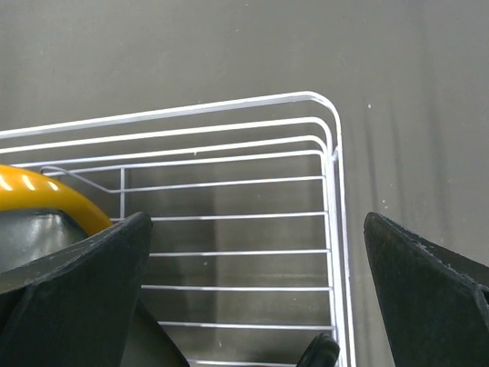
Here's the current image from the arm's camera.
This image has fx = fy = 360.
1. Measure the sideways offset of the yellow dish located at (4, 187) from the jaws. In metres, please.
left: 0.187 metres
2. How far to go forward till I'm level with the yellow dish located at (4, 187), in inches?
3.0 inches
